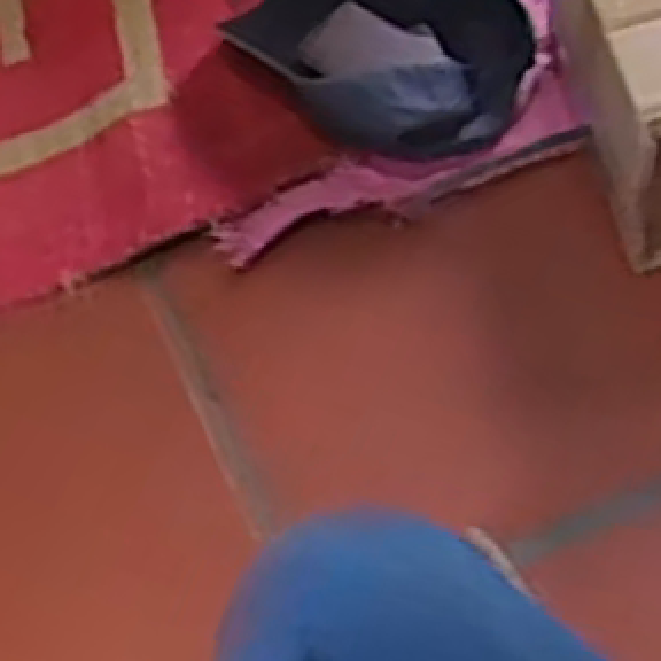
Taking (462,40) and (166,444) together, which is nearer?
(166,444)

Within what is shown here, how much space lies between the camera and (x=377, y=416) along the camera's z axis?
3.062ft

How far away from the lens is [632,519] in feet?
2.712

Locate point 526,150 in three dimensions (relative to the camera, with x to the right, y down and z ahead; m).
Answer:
(0.147, -0.135, 1.001)

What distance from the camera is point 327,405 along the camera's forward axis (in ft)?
3.079

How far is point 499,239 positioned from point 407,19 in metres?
0.215

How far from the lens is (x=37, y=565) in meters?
0.905

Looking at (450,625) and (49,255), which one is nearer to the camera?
(450,625)

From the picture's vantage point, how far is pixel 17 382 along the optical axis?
37.07 inches

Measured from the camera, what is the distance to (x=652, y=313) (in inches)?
37.08

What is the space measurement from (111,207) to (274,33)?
19.5 cm

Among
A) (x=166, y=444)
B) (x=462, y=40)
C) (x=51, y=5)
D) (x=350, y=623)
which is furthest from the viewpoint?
(x=51, y=5)

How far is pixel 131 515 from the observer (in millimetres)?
920

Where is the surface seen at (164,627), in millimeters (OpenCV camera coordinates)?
(-110, 198, 906)

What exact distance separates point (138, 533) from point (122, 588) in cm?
3.8

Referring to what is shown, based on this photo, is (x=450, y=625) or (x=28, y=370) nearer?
(x=450, y=625)

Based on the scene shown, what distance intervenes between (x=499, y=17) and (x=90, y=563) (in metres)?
0.501

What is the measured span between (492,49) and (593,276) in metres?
0.192

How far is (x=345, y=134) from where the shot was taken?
1.007m

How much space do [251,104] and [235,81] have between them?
0.022 m

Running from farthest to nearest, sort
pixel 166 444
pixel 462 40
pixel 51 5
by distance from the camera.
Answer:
pixel 51 5 → pixel 462 40 → pixel 166 444

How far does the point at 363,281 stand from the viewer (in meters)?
0.964

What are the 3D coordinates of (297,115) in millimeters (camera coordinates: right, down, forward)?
(-26, -167, 1048)
